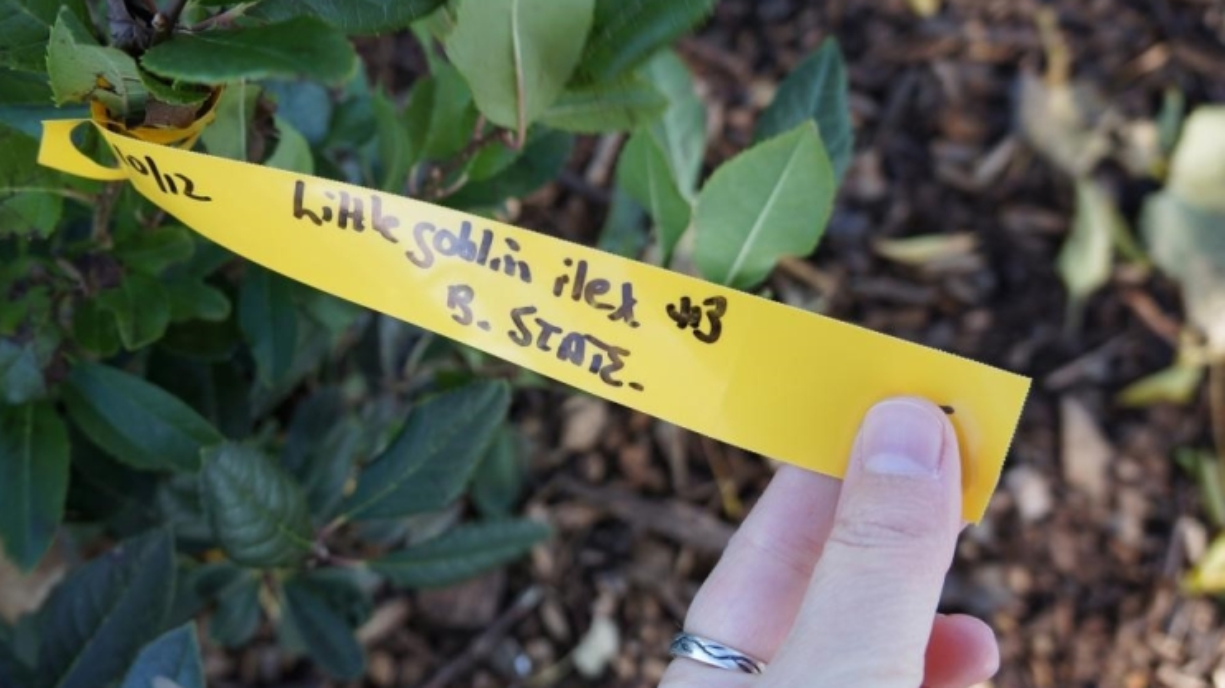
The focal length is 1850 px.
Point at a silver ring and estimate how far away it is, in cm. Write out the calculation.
Position in the image: (714, 654)
Opposite edges: (672, 642), (763, 669)
Size in the image = sqrt((763 - 672)^2 + (669 - 642)^2) = 95 px
Physical size: about 2.2 cm
Depth = focal length * physical size / size in the image = 1850 * 2.2 / 95 = 42.8 cm
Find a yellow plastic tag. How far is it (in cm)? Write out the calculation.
Position in the image: (575, 311)
Opposite edges: (40, 146), (1004, 442)
Size in the image = sqrt((1004 - 40)^2 + (442 - 146)^2) = 1008 px
Physical size: about 19.9 cm
Depth = focal length * physical size / size in the image = 1850 * 19.9 / 1008 = 36.5 cm
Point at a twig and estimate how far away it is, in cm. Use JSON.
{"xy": [469, 655], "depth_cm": 67.5}
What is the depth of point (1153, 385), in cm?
69.3
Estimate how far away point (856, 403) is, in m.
0.371
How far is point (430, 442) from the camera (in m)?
0.466
